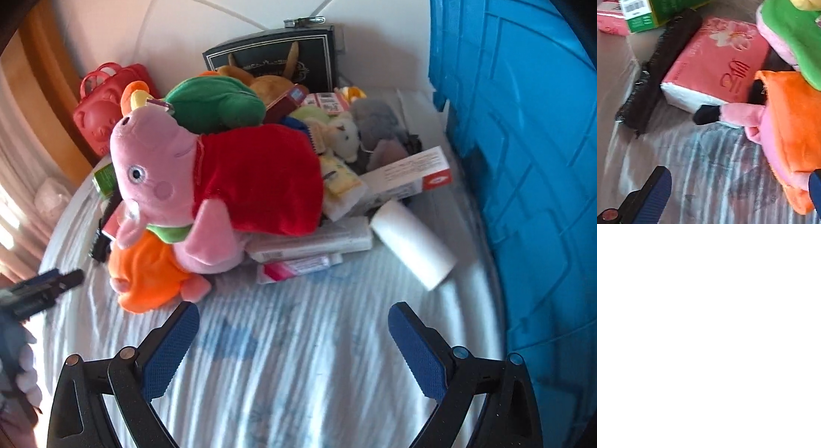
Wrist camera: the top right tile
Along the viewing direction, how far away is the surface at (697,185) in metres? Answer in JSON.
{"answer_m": 0.207}
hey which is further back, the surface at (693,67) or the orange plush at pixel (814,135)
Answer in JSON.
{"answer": "surface at (693,67)"}
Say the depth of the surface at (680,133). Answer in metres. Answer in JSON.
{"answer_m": 0.234}
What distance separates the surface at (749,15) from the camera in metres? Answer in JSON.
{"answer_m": 0.312}
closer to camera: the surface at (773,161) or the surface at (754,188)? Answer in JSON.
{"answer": "surface at (773,161)"}
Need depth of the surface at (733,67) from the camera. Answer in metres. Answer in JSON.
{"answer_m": 0.210}
